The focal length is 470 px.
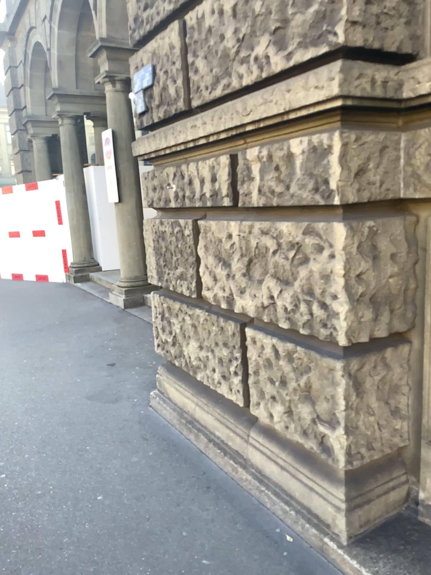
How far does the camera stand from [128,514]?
2.26 metres

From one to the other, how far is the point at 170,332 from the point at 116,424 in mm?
742

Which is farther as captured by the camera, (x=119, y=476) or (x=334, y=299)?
(x=119, y=476)

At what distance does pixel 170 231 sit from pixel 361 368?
1.51m

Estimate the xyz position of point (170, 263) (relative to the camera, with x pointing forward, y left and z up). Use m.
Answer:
(2.95, 0.27, 0.11)

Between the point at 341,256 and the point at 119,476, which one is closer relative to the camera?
the point at 341,256

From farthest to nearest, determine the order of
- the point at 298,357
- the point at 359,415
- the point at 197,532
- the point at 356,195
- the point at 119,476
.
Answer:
the point at 119,476 → the point at 197,532 → the point at 298,357 → the point at 359,415 → the point at 356,195

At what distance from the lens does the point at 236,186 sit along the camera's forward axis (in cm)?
219

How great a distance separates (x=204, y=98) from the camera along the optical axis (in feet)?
7.72

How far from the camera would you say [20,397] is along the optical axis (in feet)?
12.6

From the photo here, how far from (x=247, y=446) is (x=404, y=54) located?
74.4 inches

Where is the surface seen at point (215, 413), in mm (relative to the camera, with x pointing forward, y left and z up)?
(2725, -5, -762)

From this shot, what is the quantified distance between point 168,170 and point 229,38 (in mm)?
903

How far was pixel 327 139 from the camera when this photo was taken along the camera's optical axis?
5.60 ft

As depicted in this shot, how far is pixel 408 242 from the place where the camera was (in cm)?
176

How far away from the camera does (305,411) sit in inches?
77.7

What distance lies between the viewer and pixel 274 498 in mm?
2178

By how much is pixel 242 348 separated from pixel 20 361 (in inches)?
126

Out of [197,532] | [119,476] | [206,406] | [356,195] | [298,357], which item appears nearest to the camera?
[356,195]

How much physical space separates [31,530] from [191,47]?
8.15 ft

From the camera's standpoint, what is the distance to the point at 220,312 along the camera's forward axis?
250cm

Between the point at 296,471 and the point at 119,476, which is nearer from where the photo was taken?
the point at 296,471

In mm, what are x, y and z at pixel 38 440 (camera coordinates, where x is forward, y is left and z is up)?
(3082, 1152, -1038)
